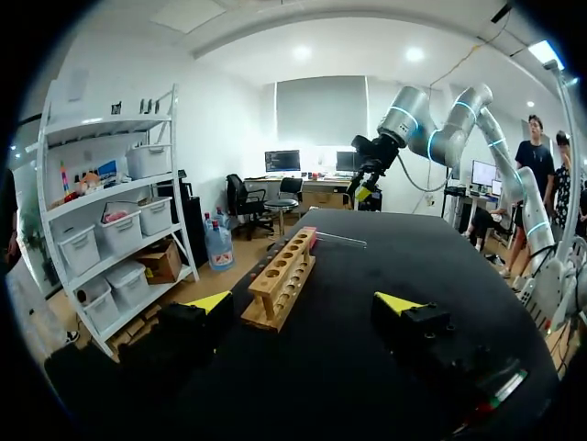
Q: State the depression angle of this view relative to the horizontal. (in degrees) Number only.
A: 18
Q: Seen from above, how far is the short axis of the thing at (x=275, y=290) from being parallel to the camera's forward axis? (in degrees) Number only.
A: 64
